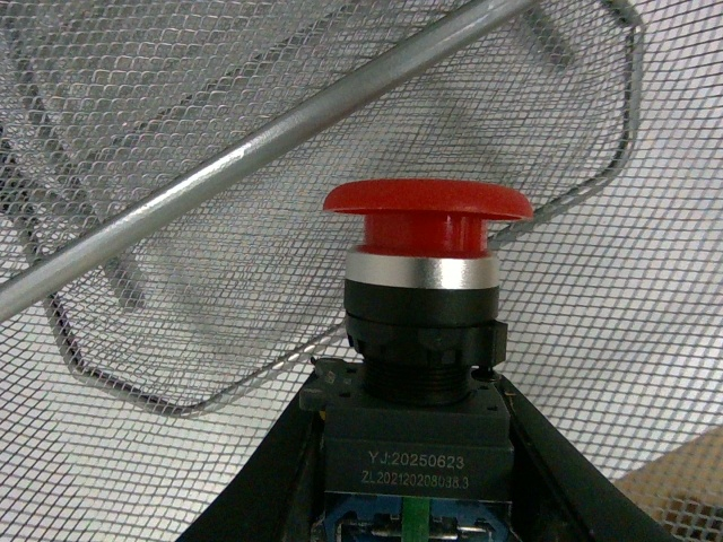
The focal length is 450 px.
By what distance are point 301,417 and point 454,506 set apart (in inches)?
1.20

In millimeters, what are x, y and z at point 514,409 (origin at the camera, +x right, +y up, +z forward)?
(29, -25, 85)

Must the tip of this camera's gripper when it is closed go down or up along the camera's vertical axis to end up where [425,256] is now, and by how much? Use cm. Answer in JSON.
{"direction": "up", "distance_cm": 2.5}

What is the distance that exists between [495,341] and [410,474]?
26 mm

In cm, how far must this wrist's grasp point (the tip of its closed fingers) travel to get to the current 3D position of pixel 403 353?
2.8

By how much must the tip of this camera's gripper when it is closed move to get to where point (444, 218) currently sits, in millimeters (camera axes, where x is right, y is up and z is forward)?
(5, 31, -26)

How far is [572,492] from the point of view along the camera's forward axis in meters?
0.066

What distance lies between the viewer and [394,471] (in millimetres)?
72

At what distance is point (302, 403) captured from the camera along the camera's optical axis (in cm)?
8.2

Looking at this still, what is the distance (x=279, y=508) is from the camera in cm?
6.3

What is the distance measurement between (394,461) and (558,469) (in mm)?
26

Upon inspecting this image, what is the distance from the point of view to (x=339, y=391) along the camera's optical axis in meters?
0.080

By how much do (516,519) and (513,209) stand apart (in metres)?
0.055

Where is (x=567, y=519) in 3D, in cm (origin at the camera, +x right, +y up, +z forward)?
(3.0, -3.5, 6.4)

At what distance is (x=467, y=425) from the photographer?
0.073 metres

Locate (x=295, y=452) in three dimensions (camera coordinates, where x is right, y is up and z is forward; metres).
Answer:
(-0.011, -0.028, 0.073)

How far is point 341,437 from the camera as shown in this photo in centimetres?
7.3

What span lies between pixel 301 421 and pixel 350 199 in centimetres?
4.0

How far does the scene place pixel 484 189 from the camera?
0.244 ft

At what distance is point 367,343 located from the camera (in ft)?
0.256

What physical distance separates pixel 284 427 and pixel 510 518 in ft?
0.143
